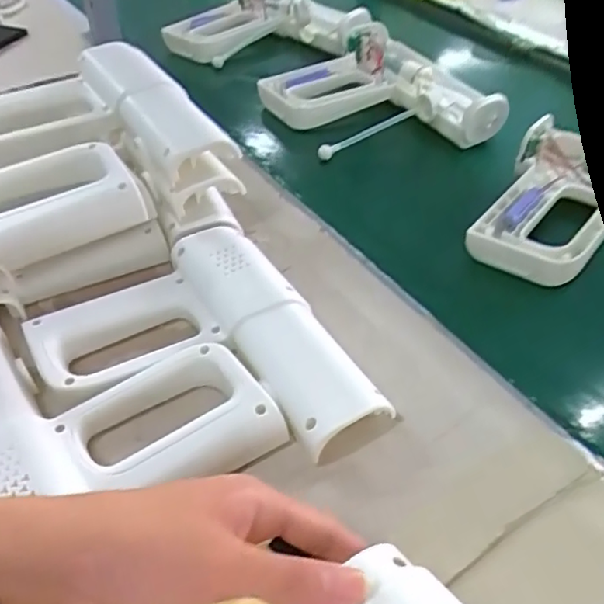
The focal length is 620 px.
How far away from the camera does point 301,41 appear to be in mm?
784

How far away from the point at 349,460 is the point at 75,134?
1.145ft

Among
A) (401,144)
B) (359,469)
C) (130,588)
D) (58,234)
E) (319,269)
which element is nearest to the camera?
(130,588)

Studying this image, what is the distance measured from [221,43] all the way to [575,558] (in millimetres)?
662

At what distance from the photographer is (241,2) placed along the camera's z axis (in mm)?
849

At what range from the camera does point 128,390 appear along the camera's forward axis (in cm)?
39.7

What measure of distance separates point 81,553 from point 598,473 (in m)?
0.287

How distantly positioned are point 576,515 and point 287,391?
0.180 meters

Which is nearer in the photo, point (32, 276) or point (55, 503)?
point (55, 503)

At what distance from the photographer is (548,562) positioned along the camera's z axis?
0.326 metres

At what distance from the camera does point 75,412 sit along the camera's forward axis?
38.6 cm

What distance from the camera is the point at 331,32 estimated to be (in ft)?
2.528

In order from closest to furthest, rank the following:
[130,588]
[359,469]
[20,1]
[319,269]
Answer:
[130,588], [359,469], [319,269], [20,1]

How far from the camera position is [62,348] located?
428 millimetres

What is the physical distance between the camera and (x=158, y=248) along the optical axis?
0.498 m

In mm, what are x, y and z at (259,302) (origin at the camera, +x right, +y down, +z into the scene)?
(-29, 0, 423)

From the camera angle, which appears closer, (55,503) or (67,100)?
(55,503)

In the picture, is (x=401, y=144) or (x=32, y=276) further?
(x=401, y=144)

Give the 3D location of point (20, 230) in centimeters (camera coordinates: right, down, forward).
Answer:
(-19.3, -4.9, 42.3)

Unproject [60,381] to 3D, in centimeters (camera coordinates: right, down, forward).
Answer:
(-15.2, 5.0, 39.0)

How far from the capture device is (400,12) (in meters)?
0.976

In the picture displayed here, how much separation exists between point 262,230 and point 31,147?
0.653ft

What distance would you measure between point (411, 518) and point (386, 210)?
1.217 ft
